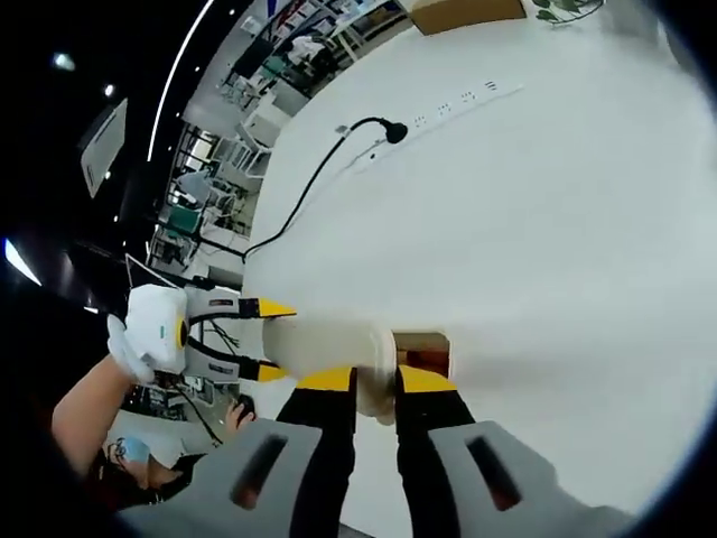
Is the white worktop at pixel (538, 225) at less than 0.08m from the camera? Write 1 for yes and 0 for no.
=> 0
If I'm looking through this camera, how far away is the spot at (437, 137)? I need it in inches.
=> 10.9in
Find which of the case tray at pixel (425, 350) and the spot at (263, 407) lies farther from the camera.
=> the spot at (263, 407)
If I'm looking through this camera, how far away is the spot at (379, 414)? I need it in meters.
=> 0.106m
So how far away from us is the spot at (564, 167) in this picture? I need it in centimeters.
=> 15.9cm
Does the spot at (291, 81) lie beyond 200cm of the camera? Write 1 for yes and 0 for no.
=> 1
